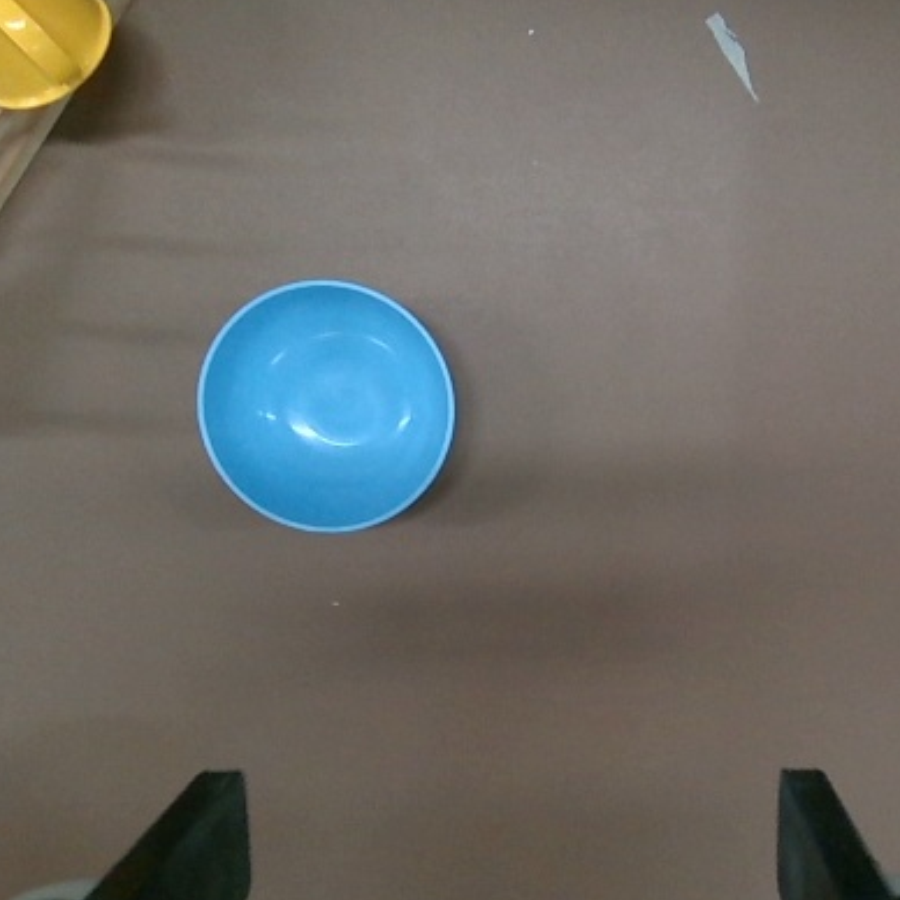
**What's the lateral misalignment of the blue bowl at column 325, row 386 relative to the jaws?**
Approximately 13.2 cm left.

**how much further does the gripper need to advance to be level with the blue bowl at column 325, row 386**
Roughly 35.8 cm ahead of the tips.

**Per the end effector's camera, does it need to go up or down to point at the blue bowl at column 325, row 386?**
Shift up.

